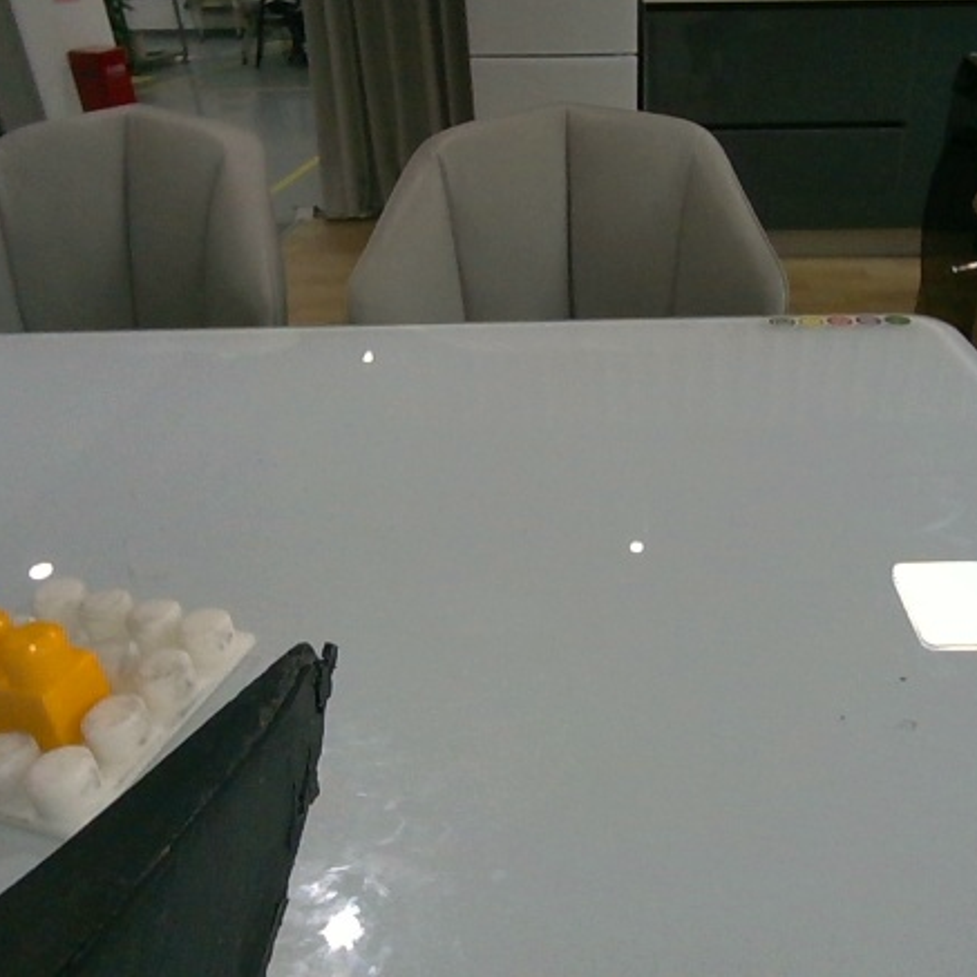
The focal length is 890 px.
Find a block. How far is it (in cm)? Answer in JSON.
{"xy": [21, 671], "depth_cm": 37.9}
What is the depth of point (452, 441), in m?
0.690
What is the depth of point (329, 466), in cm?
66.2
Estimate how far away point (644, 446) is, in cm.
68.0
